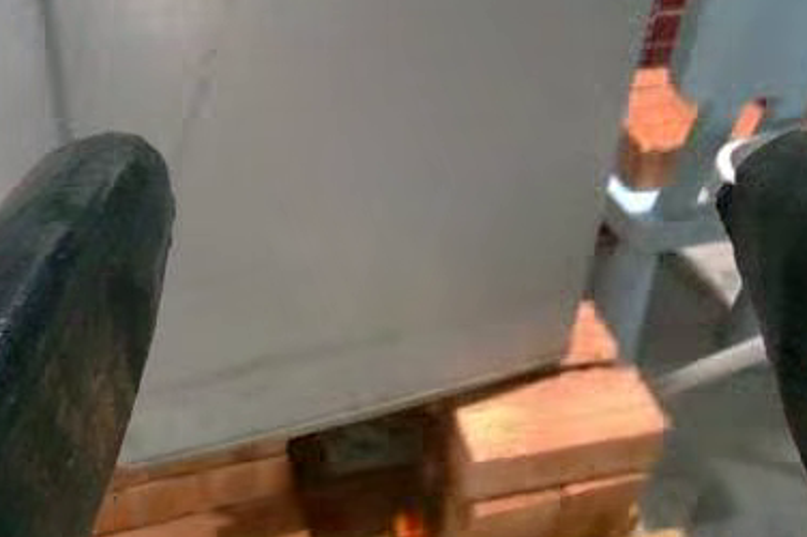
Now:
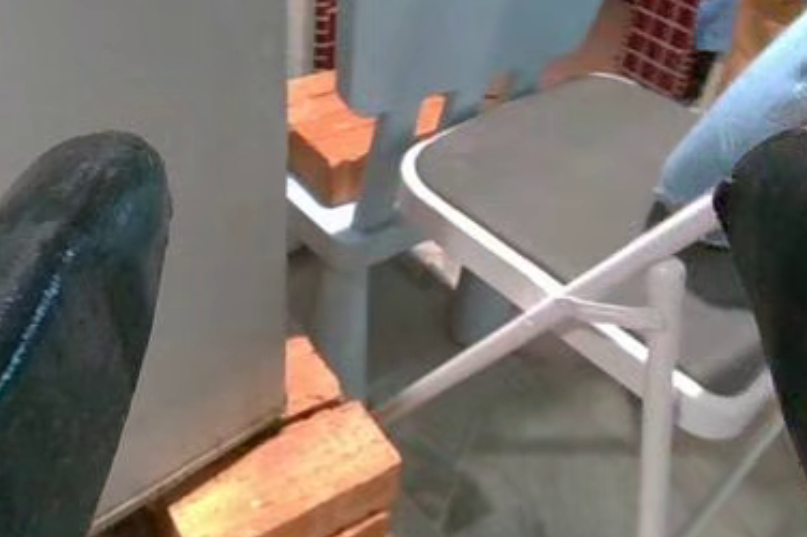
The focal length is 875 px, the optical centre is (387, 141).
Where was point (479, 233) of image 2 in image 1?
hidden
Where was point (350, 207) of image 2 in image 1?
[654, 193]
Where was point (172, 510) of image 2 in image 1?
[458, 411]
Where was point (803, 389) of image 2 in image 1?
on the gripper
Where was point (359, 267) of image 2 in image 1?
[650, 251]
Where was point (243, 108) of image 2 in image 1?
[600, 67]
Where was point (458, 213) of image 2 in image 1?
hidden
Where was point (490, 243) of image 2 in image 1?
hidden
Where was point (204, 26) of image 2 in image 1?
out of view
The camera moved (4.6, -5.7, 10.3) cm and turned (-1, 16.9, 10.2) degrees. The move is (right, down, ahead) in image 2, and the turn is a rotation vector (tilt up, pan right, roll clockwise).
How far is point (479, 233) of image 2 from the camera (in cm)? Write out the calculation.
Same point in image 1: hidden, so can't triangulate
Estimated depth ≈ 75.5 cm
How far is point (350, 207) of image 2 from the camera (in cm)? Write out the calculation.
Same point in image 1: (654, 193)
Lens distortion: small
Without the rotation = (654, 193) rotated by (1, -16.9, -10.2) degrees = (393, 152)
Disparity in y = 152 - 207 = -55 px
Pixels from centre = 152 - 141 = 11 px
Depth = (focal length × move down - pixels from centre × move ahead) / disparity = (875 × (-5.7) - 11 × 10.3) / (-55) = (-4987.5 - 113.3) / (-55) = -5100.8 / (-55) = 92.7 cm
